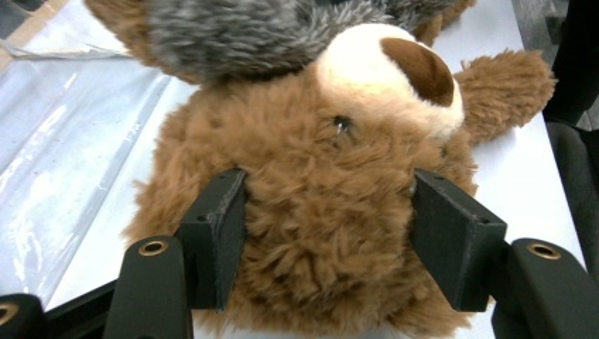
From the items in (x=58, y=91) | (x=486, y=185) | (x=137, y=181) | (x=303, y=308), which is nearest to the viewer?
(x=303, y=308)

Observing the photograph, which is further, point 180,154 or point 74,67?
point 74,67

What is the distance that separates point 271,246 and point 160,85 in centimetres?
24.1

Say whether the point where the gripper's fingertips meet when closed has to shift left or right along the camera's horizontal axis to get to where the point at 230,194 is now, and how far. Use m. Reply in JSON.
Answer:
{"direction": "left", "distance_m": 0.027}

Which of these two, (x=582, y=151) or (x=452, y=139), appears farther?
(x=582, y=151)

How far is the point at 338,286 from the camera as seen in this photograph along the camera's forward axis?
8.9cm

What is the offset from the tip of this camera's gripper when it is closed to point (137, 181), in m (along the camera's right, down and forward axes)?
(-0.127, 0.001, 0.109)

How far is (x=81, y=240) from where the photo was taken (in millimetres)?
205

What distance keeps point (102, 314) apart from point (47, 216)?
0.693ft

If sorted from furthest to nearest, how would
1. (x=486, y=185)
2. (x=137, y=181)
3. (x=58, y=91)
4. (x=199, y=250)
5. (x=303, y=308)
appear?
1. (x=58, y=91)
2. (x=137, y=181)
3. (x=486, y=185)
4. (x=303, y=308)
5. (x=199, y=250)

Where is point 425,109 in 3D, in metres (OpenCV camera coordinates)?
(0.045, -0.021, 0.108)

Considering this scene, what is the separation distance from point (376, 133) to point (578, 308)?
6.3 cm

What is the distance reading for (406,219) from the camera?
9.0 centimetres

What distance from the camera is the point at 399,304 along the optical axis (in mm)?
100

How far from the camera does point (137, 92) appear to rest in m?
0.275

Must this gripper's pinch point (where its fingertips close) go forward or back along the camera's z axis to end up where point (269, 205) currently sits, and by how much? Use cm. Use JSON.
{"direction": "back", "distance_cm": 2.4}

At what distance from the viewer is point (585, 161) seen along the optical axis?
28.2 cm

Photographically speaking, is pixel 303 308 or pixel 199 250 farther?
pixel 303 308

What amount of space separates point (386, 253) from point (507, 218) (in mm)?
133

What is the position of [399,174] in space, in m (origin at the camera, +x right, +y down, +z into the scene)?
(0.029, 0.001, 0.090)

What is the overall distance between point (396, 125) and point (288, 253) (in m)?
0.052

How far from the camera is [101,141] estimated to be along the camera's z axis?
0.816 feet

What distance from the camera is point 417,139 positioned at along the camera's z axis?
97 mm

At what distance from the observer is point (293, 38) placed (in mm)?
112

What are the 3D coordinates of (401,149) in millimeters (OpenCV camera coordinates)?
(31, -6, 93)

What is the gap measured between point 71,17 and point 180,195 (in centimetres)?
39.1

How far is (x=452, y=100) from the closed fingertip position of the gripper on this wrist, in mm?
58
